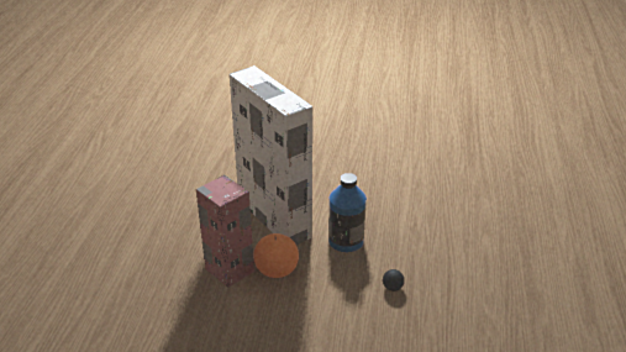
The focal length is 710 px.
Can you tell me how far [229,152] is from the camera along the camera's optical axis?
165.1cm

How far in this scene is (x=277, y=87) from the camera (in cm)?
128.7

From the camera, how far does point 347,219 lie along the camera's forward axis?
1322 mm

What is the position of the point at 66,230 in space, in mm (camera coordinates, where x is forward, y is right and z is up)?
(1419, -498, -109)

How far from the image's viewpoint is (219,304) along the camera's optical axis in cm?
125.4

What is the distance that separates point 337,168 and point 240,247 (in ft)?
1.35

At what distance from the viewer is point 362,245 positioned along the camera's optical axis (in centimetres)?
138.5

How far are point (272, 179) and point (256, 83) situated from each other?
0.18m

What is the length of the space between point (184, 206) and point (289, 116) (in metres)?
0.39

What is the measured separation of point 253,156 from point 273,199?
0.09 meters

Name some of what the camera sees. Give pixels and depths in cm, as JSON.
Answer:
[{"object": "box", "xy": [273, 152], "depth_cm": 129.0}, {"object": "ball", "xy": [393, 279], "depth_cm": 125.9}, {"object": "bottle", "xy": [347, 215], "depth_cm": 131.7}]

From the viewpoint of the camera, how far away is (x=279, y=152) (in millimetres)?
1270

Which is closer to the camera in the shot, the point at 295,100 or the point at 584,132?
the point at 295,100

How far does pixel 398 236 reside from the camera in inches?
55.46

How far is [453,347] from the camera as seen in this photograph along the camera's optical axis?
117.7 centimetres

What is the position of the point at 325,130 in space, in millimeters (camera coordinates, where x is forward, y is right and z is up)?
(1731, 30, 111)
